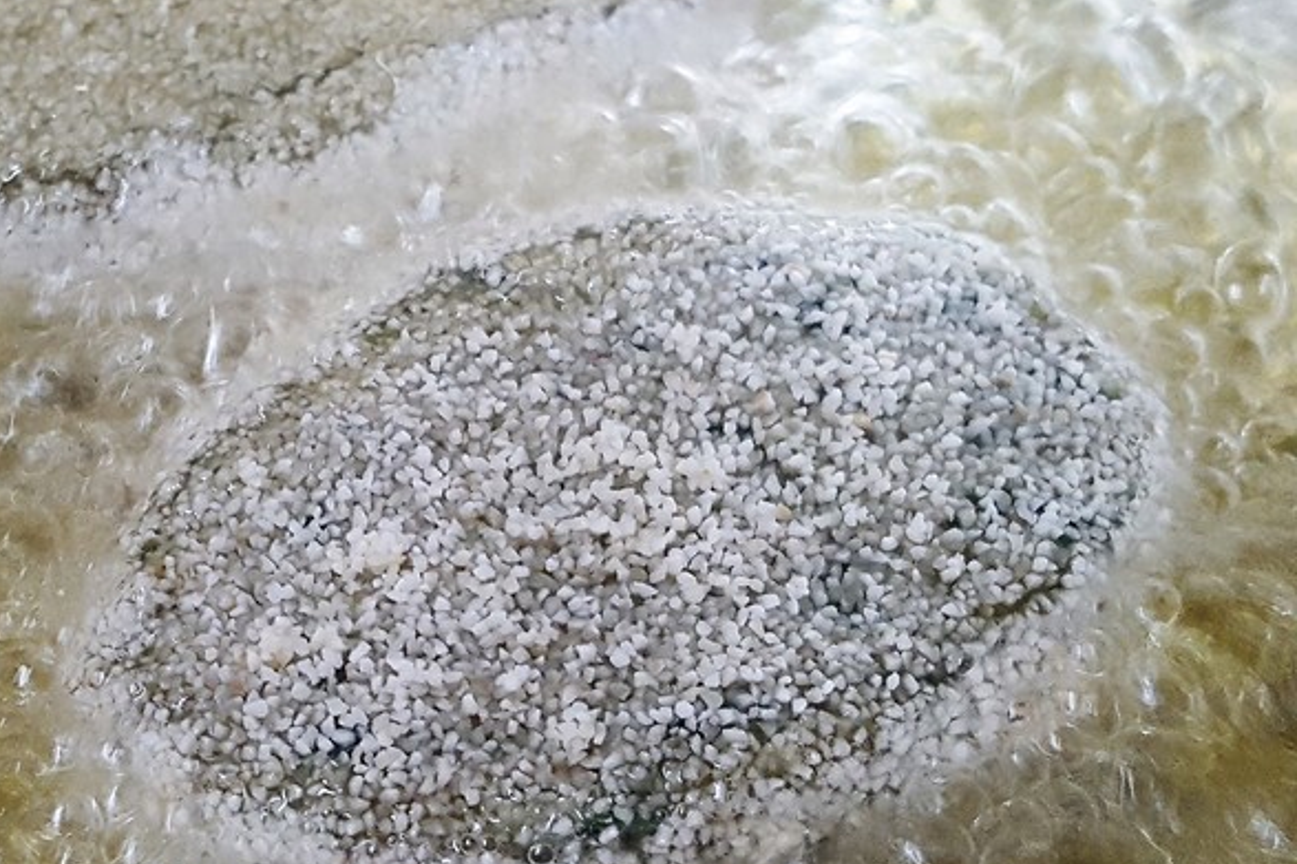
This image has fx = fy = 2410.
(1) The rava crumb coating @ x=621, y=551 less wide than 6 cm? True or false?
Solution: true
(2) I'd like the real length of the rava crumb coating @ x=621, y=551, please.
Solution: about 8.3 cm
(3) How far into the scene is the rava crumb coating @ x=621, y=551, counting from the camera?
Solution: about 17.9 cm
